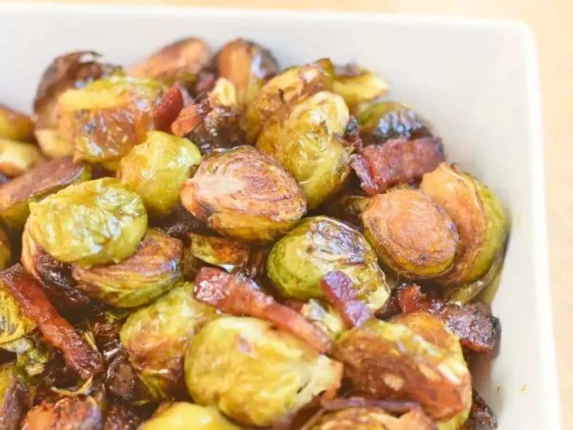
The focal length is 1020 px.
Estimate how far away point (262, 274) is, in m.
0.268
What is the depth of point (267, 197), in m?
0.261
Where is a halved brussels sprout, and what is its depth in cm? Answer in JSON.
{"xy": [407, 365], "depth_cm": 23.6}
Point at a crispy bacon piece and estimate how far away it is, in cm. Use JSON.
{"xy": [254, 305], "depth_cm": 24.6}
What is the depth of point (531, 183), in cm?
28.1
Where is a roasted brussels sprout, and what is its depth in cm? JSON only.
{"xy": [244, 195], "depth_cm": 26.0}
